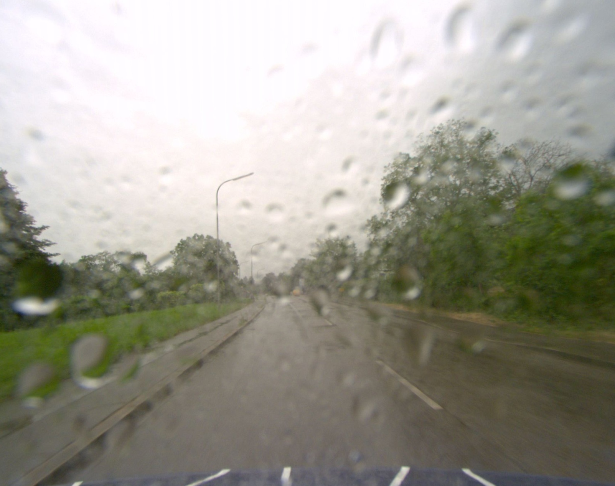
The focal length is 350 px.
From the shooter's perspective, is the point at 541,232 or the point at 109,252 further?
the point at 109,252

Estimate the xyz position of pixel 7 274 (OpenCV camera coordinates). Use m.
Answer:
(-17.02, 1.75, 18.74)

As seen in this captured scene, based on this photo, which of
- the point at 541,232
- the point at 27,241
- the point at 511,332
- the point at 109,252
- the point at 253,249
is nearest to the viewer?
the point at 511,332

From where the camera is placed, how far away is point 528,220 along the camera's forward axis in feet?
43.8

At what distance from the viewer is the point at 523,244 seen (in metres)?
14.1

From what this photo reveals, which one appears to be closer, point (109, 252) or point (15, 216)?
point (15, 216)

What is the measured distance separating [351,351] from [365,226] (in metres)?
43.1

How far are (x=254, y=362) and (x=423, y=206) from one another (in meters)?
36.8

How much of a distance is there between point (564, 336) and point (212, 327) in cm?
1212

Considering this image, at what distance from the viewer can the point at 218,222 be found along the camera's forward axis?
22109 millimetres

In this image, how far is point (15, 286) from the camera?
63.0 feet

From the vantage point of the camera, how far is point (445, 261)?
20841 mm

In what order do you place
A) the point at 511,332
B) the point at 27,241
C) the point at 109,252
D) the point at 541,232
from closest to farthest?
the point at 511,332 < the point at 541,232 < the point at 27,241 < the point at 109,252

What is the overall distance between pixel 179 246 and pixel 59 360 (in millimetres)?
59214

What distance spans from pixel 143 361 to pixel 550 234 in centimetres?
1397

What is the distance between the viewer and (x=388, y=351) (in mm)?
8714

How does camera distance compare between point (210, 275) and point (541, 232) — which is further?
point (210, 275)

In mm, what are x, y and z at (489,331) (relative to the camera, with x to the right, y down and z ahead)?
(5981, 2979, 11602)

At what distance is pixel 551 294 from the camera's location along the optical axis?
12808 millimetres

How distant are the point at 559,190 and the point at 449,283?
7.67 metres

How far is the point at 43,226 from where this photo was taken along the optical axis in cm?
2114

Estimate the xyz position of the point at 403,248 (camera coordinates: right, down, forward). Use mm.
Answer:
(10051, 816, 38114)

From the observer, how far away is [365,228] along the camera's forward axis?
50696 mm
